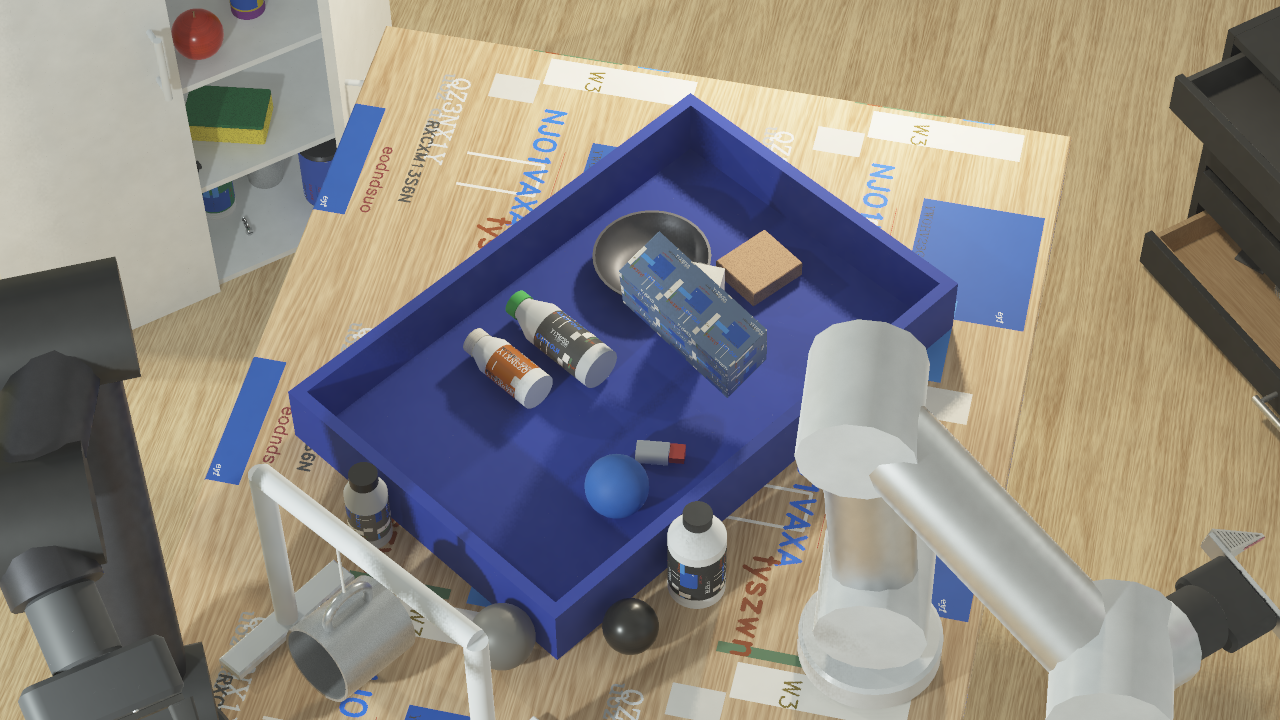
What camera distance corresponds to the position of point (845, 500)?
2.611 meters

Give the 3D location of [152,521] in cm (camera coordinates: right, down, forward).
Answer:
(-43.6, 14.4, 256.3)

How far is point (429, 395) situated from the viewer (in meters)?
3.068

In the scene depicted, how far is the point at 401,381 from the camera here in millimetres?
3080

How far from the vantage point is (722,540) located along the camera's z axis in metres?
2.841

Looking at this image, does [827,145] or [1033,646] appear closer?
[1033,646]

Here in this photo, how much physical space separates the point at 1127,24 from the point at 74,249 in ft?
5.427

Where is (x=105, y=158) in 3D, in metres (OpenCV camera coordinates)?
(-0.706, -0.266, 3.787)

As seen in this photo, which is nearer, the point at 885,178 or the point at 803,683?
the point at 803,683

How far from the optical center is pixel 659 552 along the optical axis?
2.896 m

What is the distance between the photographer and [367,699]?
283.7 cm

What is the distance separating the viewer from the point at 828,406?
250.9 cm

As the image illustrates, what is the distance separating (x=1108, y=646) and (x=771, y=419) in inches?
25.45

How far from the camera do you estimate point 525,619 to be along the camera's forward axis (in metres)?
2.828

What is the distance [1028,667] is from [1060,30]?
1161 mm

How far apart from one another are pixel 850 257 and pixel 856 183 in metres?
0.124

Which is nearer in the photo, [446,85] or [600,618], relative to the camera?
[600,618]
